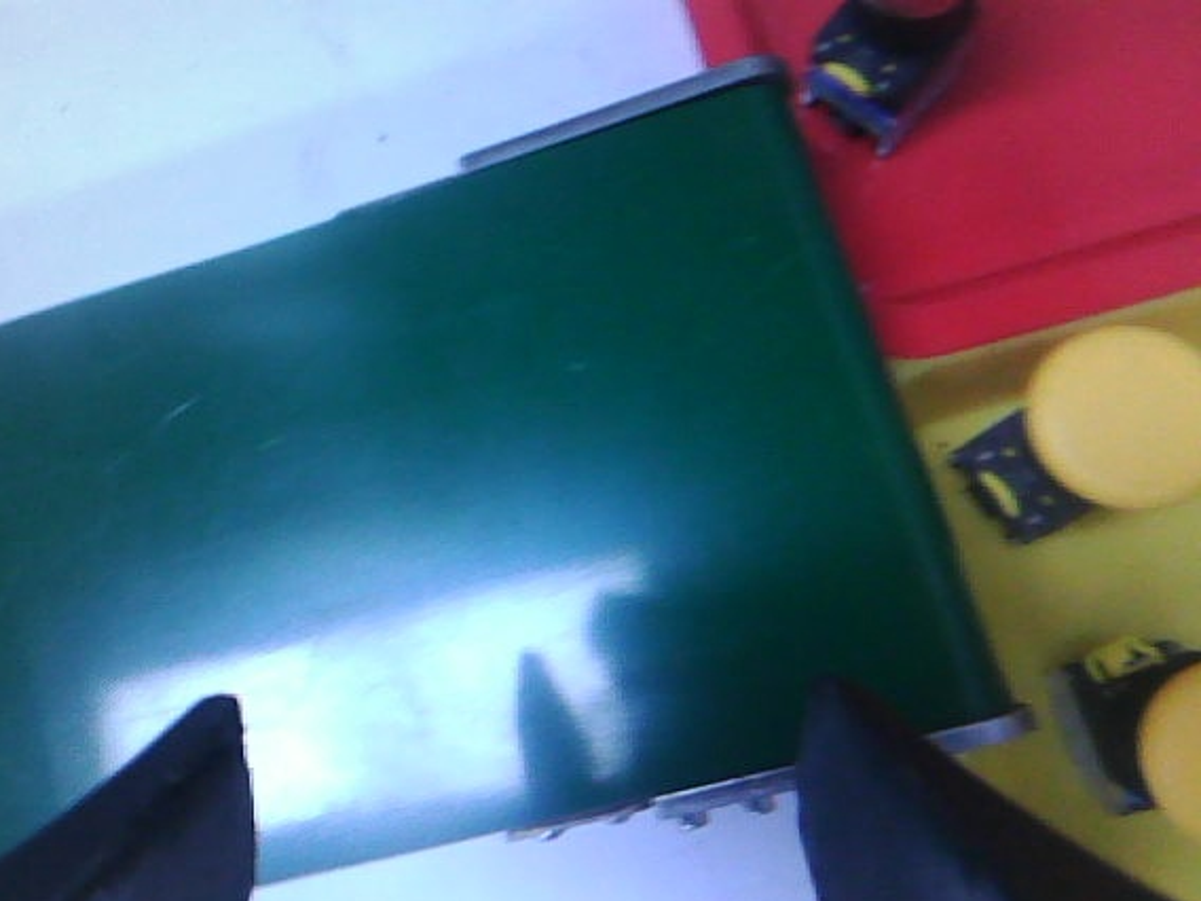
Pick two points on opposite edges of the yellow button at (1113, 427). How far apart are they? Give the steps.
Physical size ≈ 3.6 cm
Endpoints: (1113, 326), (1113, 506)
Size in the image = 506 - 326 = 180 px
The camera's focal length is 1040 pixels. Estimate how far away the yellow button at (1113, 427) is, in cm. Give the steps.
Depth = focal length × physical size / size in the image = 1040 × 3.6 / 180 = 20.8 cm
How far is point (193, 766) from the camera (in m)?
0.096
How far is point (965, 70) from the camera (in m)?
0.300
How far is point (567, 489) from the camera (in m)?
0.233
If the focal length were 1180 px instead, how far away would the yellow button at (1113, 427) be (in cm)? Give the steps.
Depth = focal length × physical size / size in the image = 1180 × 3.6 / 180 = 23.6 cm
